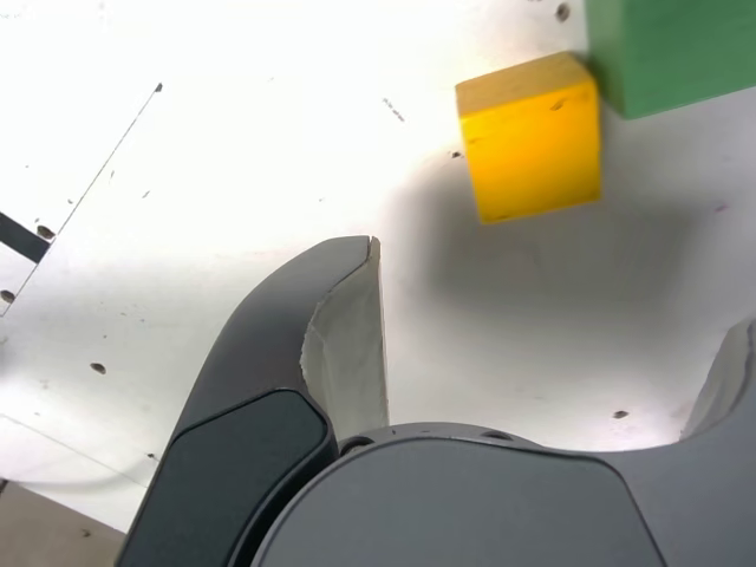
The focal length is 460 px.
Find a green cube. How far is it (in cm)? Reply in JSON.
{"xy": [663, 53], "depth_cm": 12.6}
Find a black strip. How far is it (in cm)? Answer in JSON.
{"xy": [32, 247], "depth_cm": 24.4}
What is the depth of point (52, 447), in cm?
36.9
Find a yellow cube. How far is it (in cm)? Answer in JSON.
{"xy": [528, 117], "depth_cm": 14.0}
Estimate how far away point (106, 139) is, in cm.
20.2
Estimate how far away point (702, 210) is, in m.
0.193
